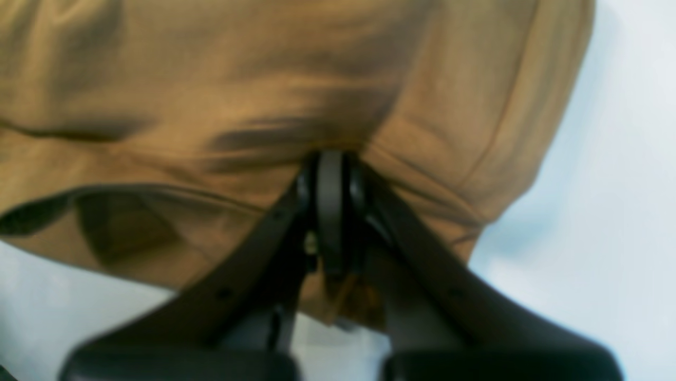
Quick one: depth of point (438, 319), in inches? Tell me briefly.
Somewhere near 2.3 in.
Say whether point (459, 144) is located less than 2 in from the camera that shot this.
Nope
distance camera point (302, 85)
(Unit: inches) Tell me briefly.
4.2 in.
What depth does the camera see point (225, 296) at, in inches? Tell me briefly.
2.2 in, roughly.
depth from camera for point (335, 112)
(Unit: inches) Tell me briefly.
Approximately 4.3 in.
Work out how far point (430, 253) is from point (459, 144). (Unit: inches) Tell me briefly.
I get 2.2 in.
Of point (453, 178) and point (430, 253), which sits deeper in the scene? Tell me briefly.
It's point (453, 178).
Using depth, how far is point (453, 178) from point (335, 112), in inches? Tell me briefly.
They're about 2.0 in apart.
